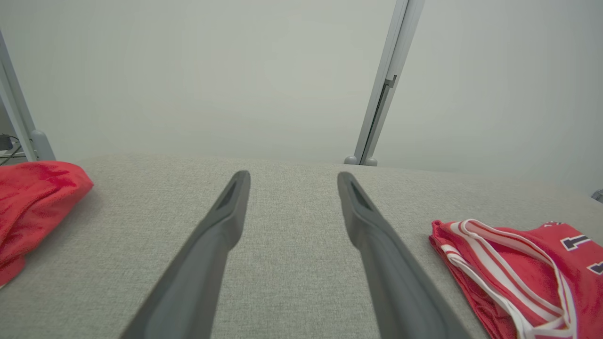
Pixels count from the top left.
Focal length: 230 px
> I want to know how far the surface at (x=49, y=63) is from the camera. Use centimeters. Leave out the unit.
56.7
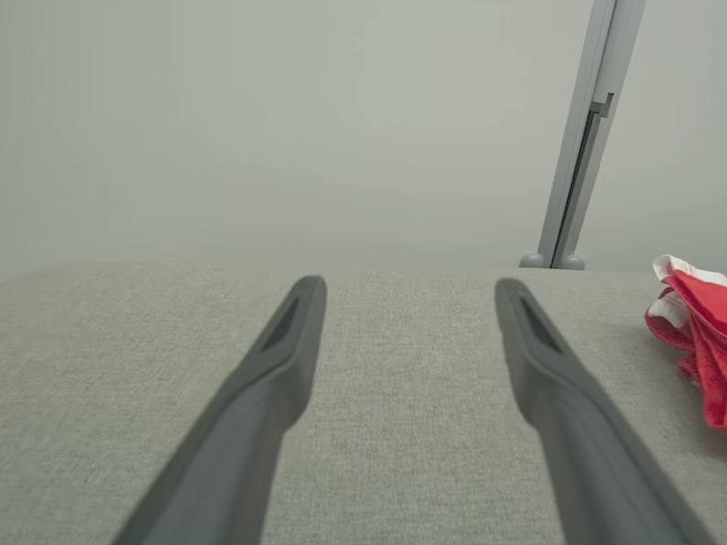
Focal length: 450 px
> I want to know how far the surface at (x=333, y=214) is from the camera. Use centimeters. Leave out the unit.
71.4
